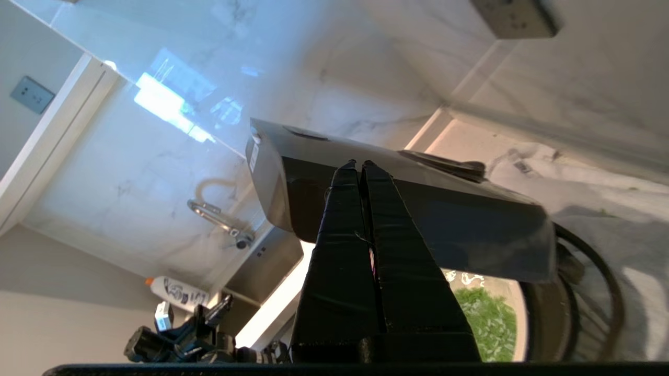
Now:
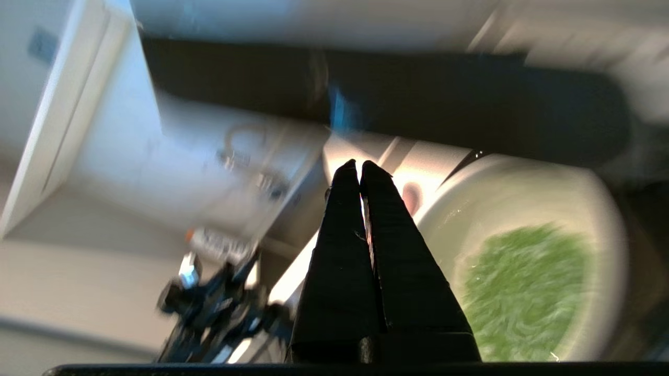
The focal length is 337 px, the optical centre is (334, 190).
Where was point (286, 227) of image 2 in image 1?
[247, 279]
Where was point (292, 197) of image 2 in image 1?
[256, 249]
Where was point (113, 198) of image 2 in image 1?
[71, 241]
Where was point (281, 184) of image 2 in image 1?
[247, 236]
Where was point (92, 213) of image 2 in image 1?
[47, 256]
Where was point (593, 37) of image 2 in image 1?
[509, 140]
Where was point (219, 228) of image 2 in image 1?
[179, 278]
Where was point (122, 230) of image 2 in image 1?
[77, 275]
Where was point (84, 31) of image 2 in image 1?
[80, 87]
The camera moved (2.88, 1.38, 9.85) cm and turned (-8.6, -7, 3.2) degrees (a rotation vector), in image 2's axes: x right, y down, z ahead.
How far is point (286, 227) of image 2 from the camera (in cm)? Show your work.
Same point in image 1: (247, 279)
Lens distortion: small
Corrected for the turn = (247, 279) rotated by (8.6, 7, -3.2) degrees = (295, 228)
Disparity in x = 295 - 286 = 9 px, too small to triangulate
Depth ≈ 140.3 cm
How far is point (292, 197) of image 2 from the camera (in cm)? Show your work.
Same point in image 1: (256, 249)
Lens distortion: small
Corrected for the turn = (256, 249) rotated by (8.6, 7, -3.2) degrees = (301, 200)
Disparity in x = 301 - 292 = 9 px, too small to triangulate
Depth ≈ 135.5 cm
